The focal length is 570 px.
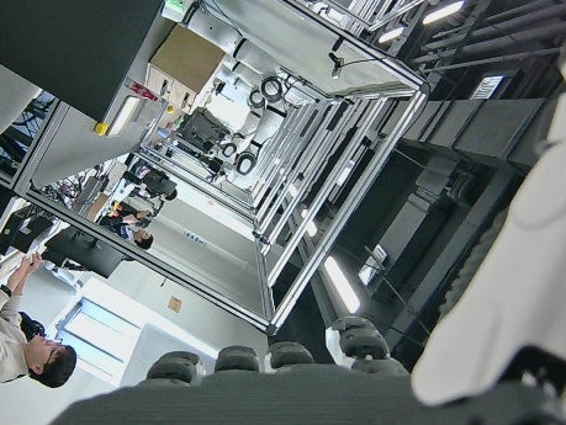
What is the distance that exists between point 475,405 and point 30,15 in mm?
764

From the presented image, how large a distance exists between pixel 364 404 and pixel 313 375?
0.127 ft

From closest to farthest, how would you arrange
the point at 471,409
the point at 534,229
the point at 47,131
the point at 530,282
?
the point at 471,409, the point at 530,282, the point at 534,229, the point at 47,131

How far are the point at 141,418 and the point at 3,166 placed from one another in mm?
2373

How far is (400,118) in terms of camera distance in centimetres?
226.3

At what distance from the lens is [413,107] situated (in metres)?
2.25

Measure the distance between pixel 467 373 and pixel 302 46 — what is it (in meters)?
2.80

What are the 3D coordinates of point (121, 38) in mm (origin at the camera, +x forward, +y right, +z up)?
(715, -206, 222)

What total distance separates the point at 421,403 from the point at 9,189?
232.6 cm

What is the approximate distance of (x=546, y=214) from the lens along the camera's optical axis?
0.513 ft

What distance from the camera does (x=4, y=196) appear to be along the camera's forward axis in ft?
7.15

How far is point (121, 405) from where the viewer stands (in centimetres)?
16.5

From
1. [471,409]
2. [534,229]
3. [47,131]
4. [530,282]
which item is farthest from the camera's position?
[47,131]

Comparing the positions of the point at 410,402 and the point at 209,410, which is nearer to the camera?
the point at 410,402

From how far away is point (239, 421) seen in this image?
16.0 cm

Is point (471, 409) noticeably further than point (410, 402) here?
No

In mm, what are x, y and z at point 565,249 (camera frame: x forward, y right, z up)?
(144, 68, -9)

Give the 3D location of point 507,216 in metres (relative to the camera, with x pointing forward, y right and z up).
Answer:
(0.171, 0.065, -0.001)

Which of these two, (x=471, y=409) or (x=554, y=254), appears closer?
(x=471, y=409)

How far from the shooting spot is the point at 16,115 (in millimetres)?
1271

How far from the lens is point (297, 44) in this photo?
9.234 feet

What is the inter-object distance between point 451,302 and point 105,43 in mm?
652

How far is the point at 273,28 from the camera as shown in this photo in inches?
110.61
